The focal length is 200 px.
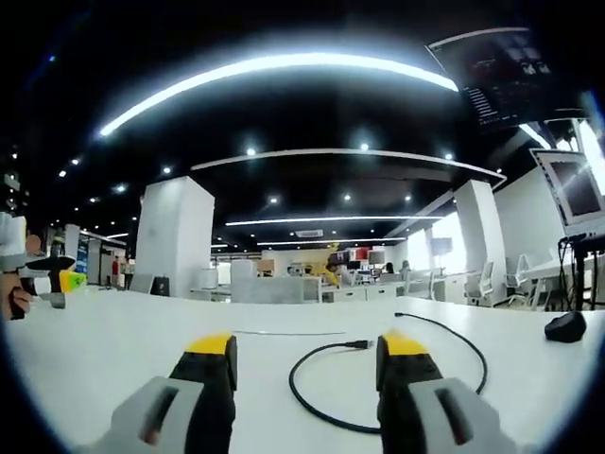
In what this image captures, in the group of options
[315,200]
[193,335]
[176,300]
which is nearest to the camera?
[193,335]

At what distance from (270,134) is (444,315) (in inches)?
116.46

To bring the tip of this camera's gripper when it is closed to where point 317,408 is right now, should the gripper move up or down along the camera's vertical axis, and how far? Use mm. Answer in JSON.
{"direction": "down", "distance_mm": 118}

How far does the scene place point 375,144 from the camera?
2774mm

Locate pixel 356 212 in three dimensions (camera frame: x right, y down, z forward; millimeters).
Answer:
(1466, -802, 5478)

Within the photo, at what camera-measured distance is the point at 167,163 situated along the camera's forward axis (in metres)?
2.882

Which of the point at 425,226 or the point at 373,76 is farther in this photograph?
the point at 425,226

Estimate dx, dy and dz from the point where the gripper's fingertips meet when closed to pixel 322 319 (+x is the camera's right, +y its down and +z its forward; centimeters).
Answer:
(4.9, 20.7, 50.5)

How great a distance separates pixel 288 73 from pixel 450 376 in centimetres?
248.3

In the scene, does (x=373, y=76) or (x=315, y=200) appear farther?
(x=315, y=200)

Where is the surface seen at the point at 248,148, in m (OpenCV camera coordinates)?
(-0.912, -1.493, 2.884)

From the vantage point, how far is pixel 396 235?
573.1cm

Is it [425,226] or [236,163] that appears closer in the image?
[236,163]

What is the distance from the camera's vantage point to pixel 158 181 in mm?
2847

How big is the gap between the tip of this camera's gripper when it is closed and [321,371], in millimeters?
181

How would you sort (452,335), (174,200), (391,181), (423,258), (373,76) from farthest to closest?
(423,258) → (391,181) → (174,200) → (373,76) → (452,335)

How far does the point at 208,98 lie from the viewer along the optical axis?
1.796 m

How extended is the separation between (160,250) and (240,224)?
316.6 centimetres

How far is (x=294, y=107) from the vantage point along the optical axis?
6.977 feet

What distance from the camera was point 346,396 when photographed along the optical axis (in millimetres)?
172

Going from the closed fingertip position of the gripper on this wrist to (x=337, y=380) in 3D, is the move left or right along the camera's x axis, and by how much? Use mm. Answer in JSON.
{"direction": "right", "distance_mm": 32}

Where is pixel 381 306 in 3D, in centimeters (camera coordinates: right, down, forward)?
(32.8, 28.4, 78.2)

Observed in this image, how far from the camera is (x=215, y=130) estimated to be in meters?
2.374

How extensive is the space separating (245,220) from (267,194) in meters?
1.630

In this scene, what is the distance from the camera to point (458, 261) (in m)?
4.587

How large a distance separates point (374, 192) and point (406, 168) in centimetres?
113.8

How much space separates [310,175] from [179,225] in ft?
8.293
